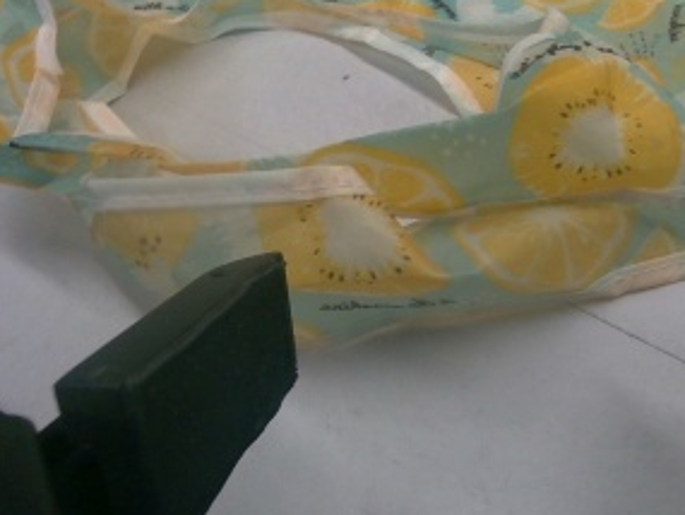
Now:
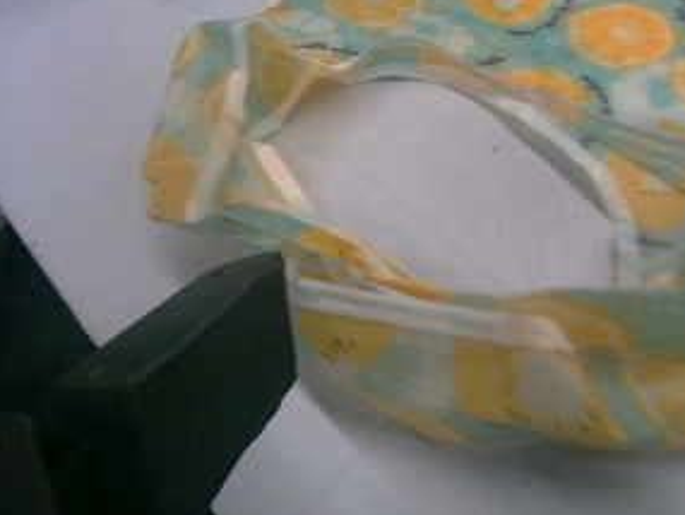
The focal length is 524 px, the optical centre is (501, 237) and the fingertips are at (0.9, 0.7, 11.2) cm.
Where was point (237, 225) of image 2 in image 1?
[32, 153]
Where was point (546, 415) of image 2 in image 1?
[359, 265]
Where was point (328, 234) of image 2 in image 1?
[129, 143]
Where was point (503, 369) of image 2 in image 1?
[309, 228]
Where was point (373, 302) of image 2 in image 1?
[168, 187]
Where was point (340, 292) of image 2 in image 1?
[131, 184]
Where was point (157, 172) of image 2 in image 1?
out of view
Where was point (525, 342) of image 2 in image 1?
[322, 193]
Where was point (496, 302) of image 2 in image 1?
[291, 162]
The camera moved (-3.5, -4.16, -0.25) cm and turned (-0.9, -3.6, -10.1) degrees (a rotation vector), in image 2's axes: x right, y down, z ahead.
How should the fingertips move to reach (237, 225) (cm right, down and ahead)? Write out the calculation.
Same point in image 1: (32, 153)
Lens distortion: small
With the camera's turn undone = (32, 153) rotated by (0.9, 3.6, 10.1) degrees = (108, 75)
Parallax in y = 75 - 225 = -150 px
Pixels from centre = 75 - 237 = -162 px
Depth = (focal length × move down - pixels from centre × move ahead) / parallax = (524 × (-4.16) - (-162) × (-0.25)) / (-150) = (-2179.84 - 40.5) / (-150) = -2220.34 / (-150) = 14.8 cm
Right of the camera = (x - centre x) × depth / focal length = (237 - 501) × 14.8 / 524 = -7.5 cm
Down from the camera = (y - centre y) × depth / focal length = (225 - 237) × 14.8 / 524 = -0.3 cm
Offset = (right, down, depth) - fingertips = (-7.5, -0.3, 14.8) - (0.9, 0.7, 11.2) = (-8.4, -1.0, 3.6) cm
Between the fingers? no
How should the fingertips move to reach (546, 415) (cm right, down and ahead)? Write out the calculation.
Same point in image 1: (359, 265)
Lens distortion: small
With the camera's turn undone = (359, 265) rotated by (0.9, 3.6, 10.1) degrees = (392, 234)
Parallax in y = 234 - 415 = -181 px
Pixels from centre = 234 - 237 = -3 px
Depth = (focal length × move down - pixels from centre × move ahead) / parallax = (524 × (-4.16) - (-3) × (-0.25)) / (-181) = (-2179.84 - 0.75) / (-181) = -2180.59 / (-181) = 12.0 cm
Right of the camera = (x - centre x) × depth / focal length = (546 - 501) × 12.0 / 524 = 1.0 cm
Down from the camera = (y - centre y) × depth / focal length = (415 - 237) × 12.0 / 524 = 4.1 cm
Offset = (right, down, depth) - fingertips = (1.0, 4.1, 12.0) - (0.9, 0.7, 11.2) = (0.1, 3.4, 0.8) cm
Between the fingers? no
